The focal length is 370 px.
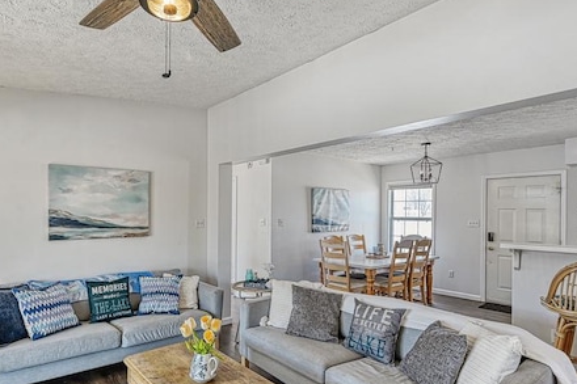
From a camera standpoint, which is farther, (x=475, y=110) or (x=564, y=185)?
(x=564, y=185)

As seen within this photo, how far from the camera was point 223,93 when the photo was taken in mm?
3944

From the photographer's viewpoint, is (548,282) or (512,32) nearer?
(512,32)

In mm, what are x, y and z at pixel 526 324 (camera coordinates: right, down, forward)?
(2083, 1188, 3407)

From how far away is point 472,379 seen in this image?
1.96m

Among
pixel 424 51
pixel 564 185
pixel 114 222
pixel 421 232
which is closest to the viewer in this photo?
pixel 424 51

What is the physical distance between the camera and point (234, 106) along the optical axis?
414 centimetres

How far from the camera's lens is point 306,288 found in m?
3.11

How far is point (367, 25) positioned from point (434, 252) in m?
5.23

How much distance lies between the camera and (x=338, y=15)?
248cm

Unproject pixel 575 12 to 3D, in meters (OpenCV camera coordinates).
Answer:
(1.34, -0.84, 1.97)

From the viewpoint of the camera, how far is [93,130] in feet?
12.2

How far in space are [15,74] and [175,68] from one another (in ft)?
4.54

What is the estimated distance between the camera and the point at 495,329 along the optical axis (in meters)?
2.25

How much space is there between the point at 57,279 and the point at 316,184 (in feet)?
13.9

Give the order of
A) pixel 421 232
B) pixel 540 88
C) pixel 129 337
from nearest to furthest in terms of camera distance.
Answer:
pixel 540 88 → pixel 129 337 → pixel 421 232

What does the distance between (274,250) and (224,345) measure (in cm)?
214

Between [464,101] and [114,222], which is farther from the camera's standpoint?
[114,222]

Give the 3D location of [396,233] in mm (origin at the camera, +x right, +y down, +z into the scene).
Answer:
(2115, 867, 7544)

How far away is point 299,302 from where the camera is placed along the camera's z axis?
3017 millimetres

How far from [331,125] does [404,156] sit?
13.2 feet

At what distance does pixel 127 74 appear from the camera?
10.5 feet

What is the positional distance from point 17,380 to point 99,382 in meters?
0.61
